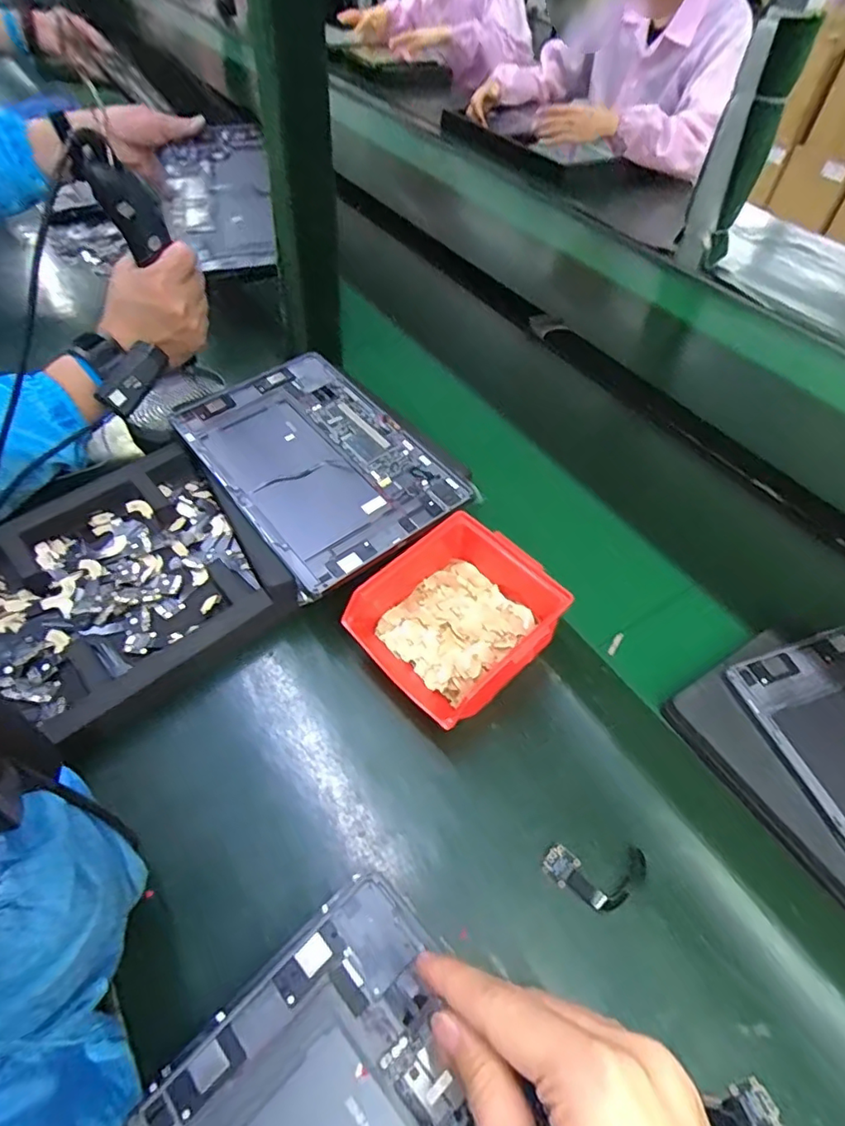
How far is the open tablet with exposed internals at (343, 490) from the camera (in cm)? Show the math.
Edge pixels: (259, 374), (396, 552)
True size: about 21.1 cm
Size in pixels = sqrt((396 - 259)^2 + (552 - 374)^2) = 225 px
Focal length: about 570 px
Depth = focal length * true size / size in pixels = 570 * 21.1 / 225 = 53.5 cm
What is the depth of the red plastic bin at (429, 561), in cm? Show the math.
Edge pixels: (391, 681), (523, 550)
True size: about 14.9 cm
Size in pixels = sqrt((523 - 391)^2 + (681 - 550)^2) = 186 px
Depth = focal length * true size / size in pixels = 570 * 14.9 / 186 = 45.7 cm
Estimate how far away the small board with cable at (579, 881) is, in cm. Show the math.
Edge pixels: (542, 867), (646, 870)
True size: about 6.9 cm
Size in pixels = sqrt((646 - 542)^2 + (870 - 867)^2) = 104 px
Depth = focal length * true size / size in pixels = 570 * 6.9 / 104 = 37.8 cm
